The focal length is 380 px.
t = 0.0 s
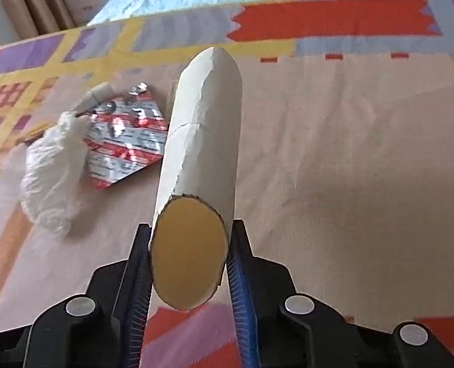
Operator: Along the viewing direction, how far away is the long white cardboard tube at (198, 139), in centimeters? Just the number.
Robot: 11.1
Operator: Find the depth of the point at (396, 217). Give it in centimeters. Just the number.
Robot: 17.8
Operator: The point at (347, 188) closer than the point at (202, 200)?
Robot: No
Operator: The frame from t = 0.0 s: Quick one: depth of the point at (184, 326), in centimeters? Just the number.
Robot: 17.1
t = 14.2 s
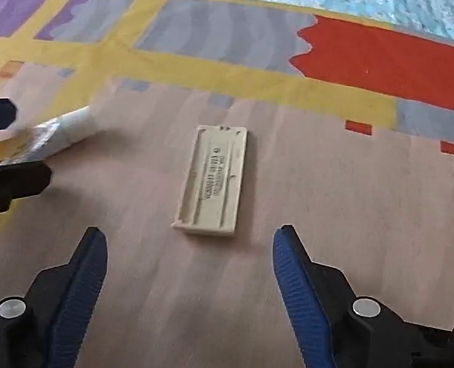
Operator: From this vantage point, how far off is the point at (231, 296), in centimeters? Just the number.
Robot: 13.2
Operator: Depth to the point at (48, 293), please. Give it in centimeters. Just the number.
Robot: 8.1
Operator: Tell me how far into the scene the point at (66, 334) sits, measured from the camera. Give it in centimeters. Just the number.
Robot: 7.7
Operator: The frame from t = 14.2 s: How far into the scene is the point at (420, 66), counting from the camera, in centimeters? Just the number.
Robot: 19.5
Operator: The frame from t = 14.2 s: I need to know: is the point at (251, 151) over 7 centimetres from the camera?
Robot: Yes
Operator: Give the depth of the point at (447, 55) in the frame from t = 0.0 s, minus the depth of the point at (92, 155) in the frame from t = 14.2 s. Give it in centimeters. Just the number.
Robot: 6.4
